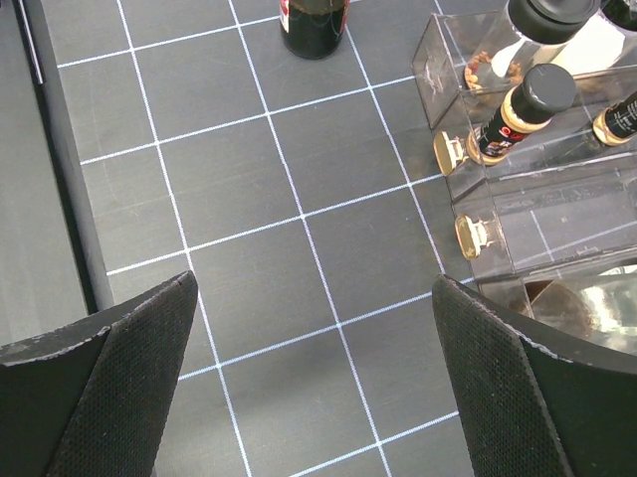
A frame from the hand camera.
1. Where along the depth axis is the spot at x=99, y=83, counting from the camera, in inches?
14.7 in
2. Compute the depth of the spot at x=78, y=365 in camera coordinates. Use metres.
0.078 m
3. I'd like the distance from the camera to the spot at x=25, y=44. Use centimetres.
37.5 cm
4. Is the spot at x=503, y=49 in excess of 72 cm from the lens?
no
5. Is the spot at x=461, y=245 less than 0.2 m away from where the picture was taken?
no
